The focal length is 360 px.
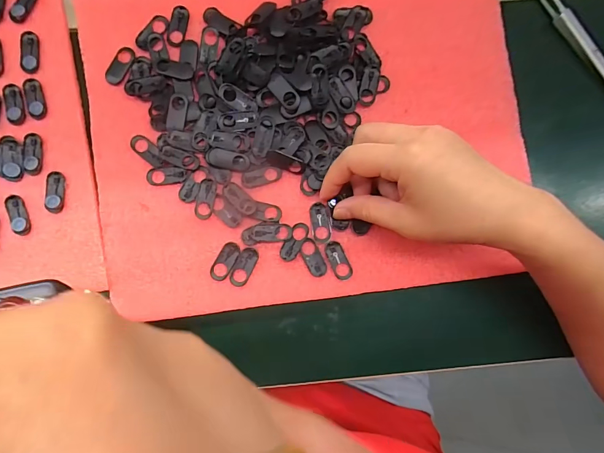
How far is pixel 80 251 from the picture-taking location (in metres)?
0.27

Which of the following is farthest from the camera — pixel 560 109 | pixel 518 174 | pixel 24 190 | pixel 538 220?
pixel 560 109

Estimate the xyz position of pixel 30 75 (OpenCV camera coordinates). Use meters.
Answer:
(-0.213, -0.118, 0.282)

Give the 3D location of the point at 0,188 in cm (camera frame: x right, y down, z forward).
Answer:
(-23.2, -2.9, 27.1)

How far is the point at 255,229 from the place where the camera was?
0.28 meters

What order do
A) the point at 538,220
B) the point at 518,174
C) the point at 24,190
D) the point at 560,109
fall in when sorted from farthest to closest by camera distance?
1. the point at 560,109
2. the point at 518,174
3. the point at 24,190
4. the point at 538,220

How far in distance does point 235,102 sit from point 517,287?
259 millimetres

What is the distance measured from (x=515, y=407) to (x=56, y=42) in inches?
21.53

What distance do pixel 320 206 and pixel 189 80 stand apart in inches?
5.62

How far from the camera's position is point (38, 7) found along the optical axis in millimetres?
289

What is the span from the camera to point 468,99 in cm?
30.8

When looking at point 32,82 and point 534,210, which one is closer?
point 534,210

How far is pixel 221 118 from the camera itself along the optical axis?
0.29 metres

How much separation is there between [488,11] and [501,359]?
11.13 inches

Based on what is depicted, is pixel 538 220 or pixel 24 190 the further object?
pixel 24 190

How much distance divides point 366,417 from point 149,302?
0.843ft

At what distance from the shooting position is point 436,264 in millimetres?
291

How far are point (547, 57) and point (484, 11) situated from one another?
79 mm

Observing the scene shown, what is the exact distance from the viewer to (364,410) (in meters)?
0.38

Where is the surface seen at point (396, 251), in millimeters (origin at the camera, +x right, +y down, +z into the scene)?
(74, 21, 290)

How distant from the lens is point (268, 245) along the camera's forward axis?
282 millimetres

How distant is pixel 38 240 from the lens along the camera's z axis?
0.27m

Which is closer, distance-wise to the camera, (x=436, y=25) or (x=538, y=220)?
(x=538, y=220)
